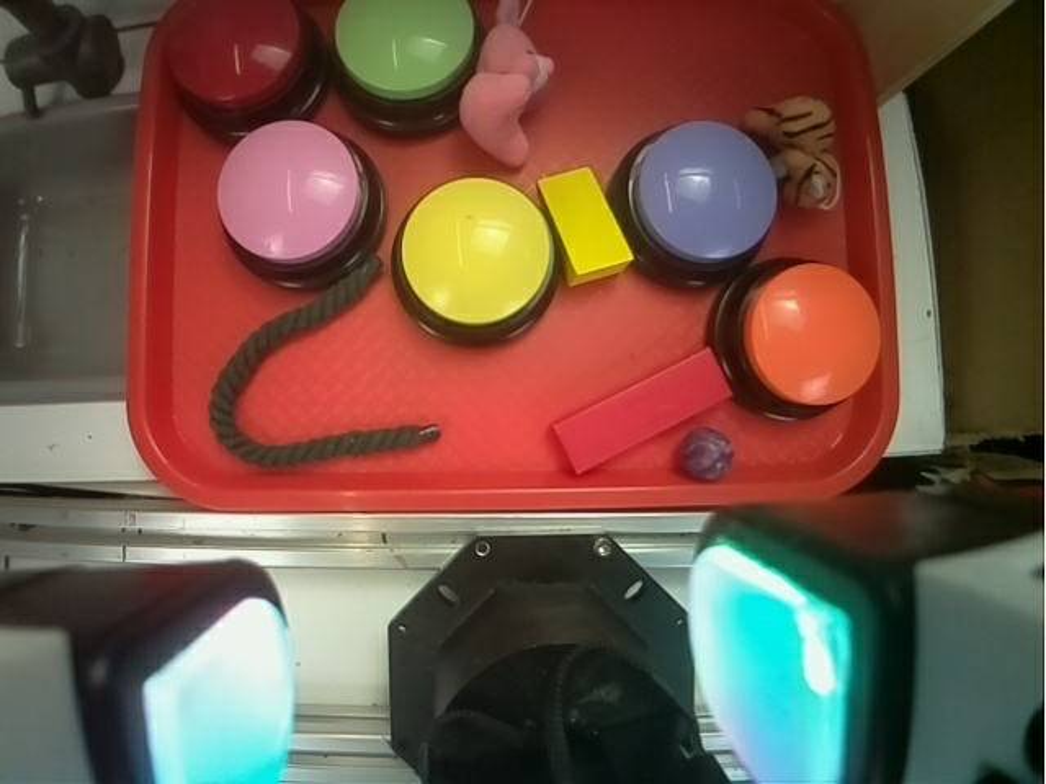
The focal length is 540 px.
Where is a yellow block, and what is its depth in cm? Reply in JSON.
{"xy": [584, 224], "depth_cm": 27.6}
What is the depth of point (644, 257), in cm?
28.0
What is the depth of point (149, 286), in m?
0.272
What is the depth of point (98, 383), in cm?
28.1
